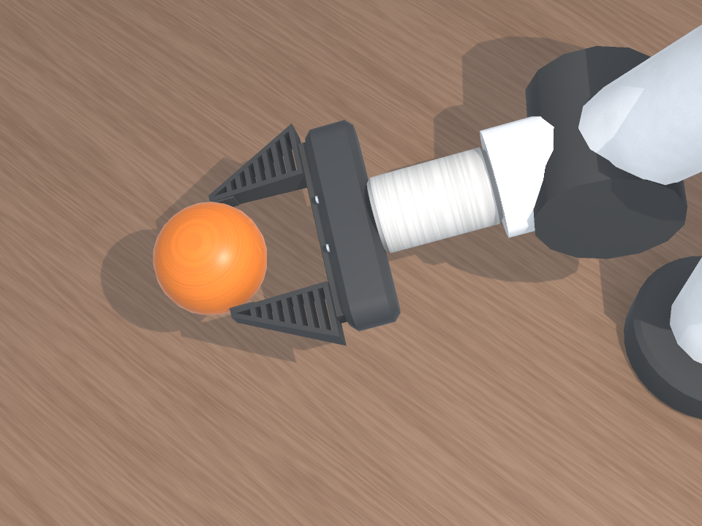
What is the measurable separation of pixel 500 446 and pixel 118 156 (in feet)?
1.250

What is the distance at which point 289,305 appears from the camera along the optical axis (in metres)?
0.676

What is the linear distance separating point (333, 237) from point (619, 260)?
27.0 centimetres

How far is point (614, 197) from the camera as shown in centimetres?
62.4

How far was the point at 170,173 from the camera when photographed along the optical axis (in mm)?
853

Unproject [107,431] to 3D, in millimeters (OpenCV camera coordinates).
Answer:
(-170, 118, 743)

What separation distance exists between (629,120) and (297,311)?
23.0 centimetres

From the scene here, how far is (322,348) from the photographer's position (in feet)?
2.558

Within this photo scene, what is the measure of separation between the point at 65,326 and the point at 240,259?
0.629 ft

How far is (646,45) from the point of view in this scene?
3.067ft

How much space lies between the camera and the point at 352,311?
0.653 meters

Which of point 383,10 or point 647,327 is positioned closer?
point 647,327

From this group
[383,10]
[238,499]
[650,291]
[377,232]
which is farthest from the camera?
[383,10]

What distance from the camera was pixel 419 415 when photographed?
2.480 ft

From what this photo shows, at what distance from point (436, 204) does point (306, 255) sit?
18.6cm

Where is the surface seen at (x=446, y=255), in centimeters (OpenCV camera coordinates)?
(7.4, -0.6, 82.2)

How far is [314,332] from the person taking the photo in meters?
0.659

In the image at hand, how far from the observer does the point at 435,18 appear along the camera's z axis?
3.096 feet

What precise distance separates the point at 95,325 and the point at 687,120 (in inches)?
17.63

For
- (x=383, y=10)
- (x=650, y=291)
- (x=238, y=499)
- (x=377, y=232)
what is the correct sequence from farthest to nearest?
(x=383, y=10) → (x=650, y=291) → (x=238, y=499) → (x=377, y=232)

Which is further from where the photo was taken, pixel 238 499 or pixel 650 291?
pixel 650 291

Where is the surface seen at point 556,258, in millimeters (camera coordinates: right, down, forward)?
(159, -3, 824)
